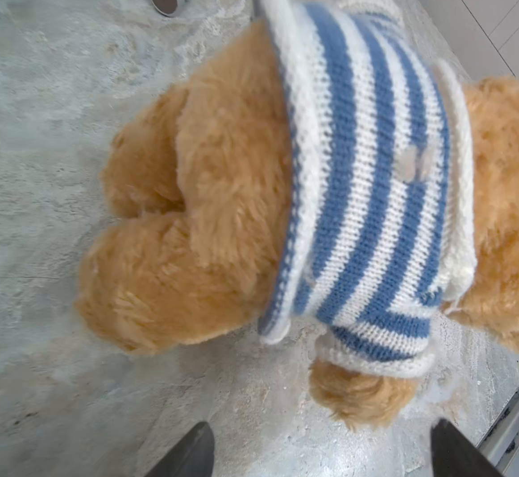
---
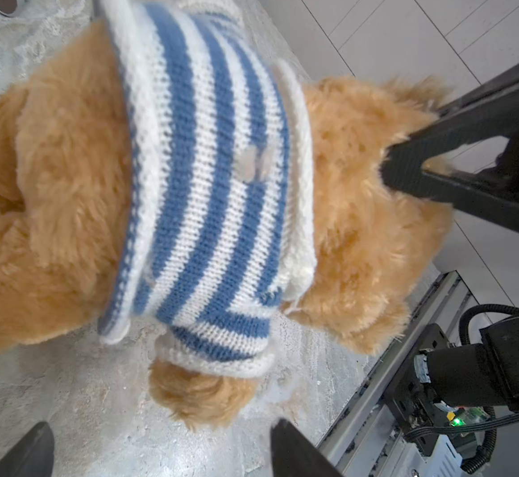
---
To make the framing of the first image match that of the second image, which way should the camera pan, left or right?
right
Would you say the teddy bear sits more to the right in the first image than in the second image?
yes
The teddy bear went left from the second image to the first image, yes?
no
